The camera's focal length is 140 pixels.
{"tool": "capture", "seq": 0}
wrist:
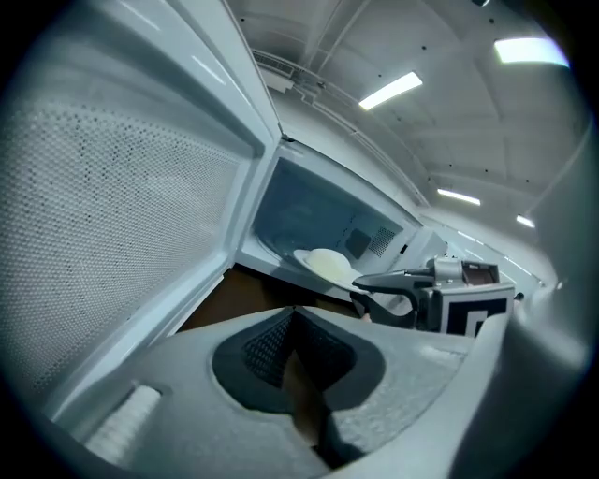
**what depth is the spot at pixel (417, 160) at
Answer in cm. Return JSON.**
{"estimate_cm": 295.9}

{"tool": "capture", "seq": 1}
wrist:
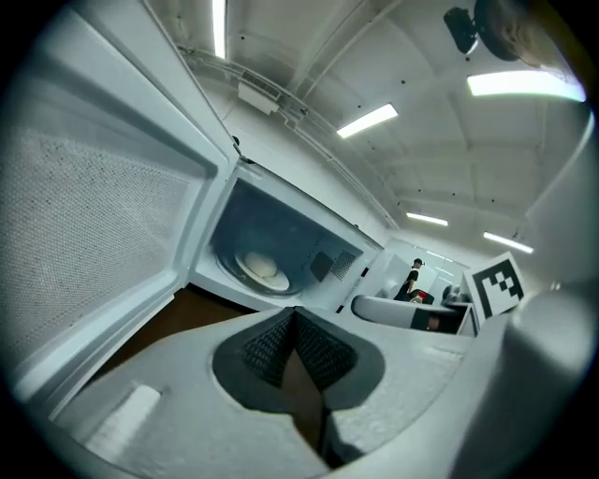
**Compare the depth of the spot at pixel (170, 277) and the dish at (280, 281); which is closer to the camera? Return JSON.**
{"estimate": "spot at pixel (170, 277)"}

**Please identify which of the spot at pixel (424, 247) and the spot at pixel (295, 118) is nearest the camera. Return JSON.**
{"estimate": "spot at pixel (295, 118)"}

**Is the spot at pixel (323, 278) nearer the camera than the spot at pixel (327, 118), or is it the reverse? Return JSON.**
{"estimate": "spot at pixel (323, 278)"}

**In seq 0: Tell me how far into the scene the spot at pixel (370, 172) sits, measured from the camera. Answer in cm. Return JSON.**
{"estimate_cm": 337.0}

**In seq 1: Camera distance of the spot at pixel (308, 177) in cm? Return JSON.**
{"estimate_cm": 346.7}

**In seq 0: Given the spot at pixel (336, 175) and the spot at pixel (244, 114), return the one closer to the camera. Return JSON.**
{"estimate": "spot at pixel (244, 114)"}

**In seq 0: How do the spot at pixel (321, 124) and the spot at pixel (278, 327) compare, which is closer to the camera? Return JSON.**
{"estimate": "spot at pixel (278, 327)"}

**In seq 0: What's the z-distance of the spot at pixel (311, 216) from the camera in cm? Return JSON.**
{"estimate_cm": 50.8}

